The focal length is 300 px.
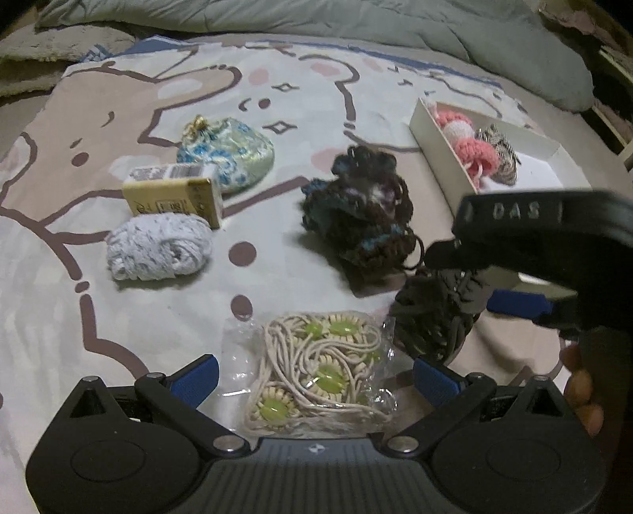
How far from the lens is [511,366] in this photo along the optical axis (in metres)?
0.21

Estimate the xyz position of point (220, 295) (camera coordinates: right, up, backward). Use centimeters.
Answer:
(-6.8, -0.5, -20.5)

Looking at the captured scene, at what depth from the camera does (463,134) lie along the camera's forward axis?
0.29 metres

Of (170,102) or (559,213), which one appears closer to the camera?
(559,213)

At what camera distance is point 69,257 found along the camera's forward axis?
0.20 metres

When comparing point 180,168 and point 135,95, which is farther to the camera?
point 135,95

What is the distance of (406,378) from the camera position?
7.78 inches

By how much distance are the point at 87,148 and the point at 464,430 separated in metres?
0.43

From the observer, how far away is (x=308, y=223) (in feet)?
0.75

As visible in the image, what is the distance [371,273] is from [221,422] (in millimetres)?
155

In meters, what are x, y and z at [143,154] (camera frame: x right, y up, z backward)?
(-0.189, 0.147, -0.258)

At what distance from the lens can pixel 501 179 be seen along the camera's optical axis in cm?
31.2

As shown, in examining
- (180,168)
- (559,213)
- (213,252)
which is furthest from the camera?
(213,252)

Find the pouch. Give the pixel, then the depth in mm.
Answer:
(228, 155), 227 mm

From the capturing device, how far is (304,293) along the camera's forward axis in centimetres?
21.6

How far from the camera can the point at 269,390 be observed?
0.453 ft

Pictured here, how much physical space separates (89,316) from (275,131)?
258 mm

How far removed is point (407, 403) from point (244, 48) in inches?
21.39
